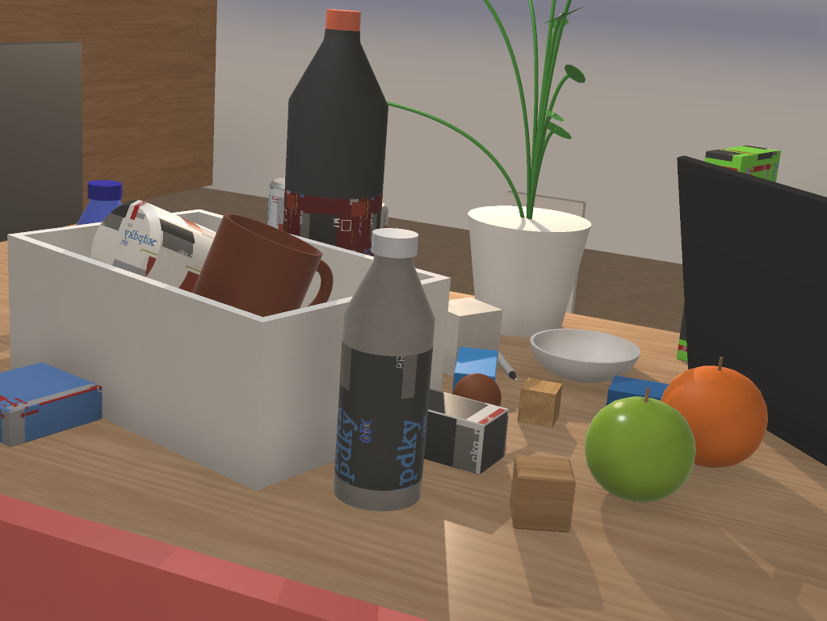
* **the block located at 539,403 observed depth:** 942mm
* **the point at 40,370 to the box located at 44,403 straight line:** 69mm
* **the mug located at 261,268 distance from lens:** 835mm
